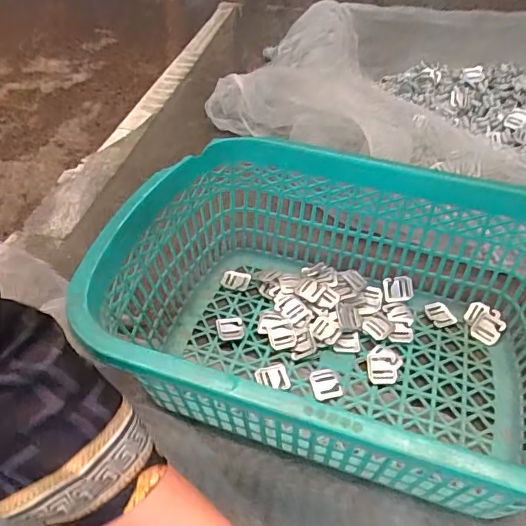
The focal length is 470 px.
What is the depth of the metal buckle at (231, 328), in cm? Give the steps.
Endpoints: (216, 329), (244, 329)
True span ≈ 3.3 cm
Span in pixels = 244 − 216 = 28 px
Distance from the camera = focal length × true span ÷ span in pixels = 470 × 3.3 ÷ 28 = 55.4 cm
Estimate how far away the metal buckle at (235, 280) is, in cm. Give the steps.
Endpoints: (221, 278), (249, 284)
True span ≈ 3.6 cm
Span in pixels = √((249 − 221)² + (284 − 278)²) = 29 px
Distance from the camera = focal length × true span ÷ span in pixels = 470 × 3.6 ÷ 29 = 58.3 cm
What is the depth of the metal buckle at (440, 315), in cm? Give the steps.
Endpoints: (430, 303), (449, 326)
True span ≈ 3.7 cm
Span in pixels = √((449 − 430)² + (326 − 303)²) = 30 px
Distance from the camera = focal length × true span ÷ span in pixels = 470 × 3.7 ÷ 30 = 58.0 cm
